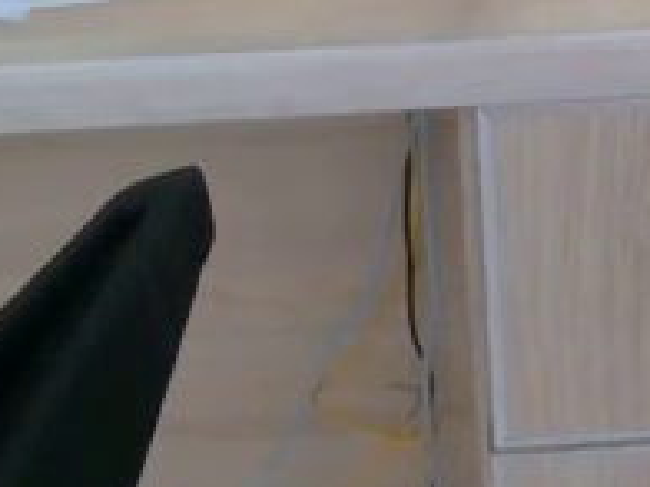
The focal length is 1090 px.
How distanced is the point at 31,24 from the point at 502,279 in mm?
155

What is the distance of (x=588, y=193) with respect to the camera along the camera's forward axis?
0.312 metres

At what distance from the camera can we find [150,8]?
0.319 meters

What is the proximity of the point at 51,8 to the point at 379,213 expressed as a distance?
0.560m

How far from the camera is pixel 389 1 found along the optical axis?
12.06 inches

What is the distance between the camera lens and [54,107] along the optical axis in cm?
31.5

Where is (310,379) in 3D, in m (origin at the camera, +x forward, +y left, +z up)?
(0.998, 0.010, -0.125)

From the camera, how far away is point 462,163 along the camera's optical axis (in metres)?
0.311

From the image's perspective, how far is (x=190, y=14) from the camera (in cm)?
31.4

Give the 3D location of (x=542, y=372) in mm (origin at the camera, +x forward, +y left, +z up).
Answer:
(361, -74, -45)

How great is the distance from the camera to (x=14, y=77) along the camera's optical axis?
310 mm

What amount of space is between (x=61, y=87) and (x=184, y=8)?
40 millimetres

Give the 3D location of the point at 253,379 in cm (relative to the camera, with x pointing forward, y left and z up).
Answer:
(100.8, 6.0, -12.5)

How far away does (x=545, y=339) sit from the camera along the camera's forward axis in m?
0.350

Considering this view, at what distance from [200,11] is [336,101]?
0.156 ft

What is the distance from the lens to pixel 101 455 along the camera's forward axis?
3.99 inches
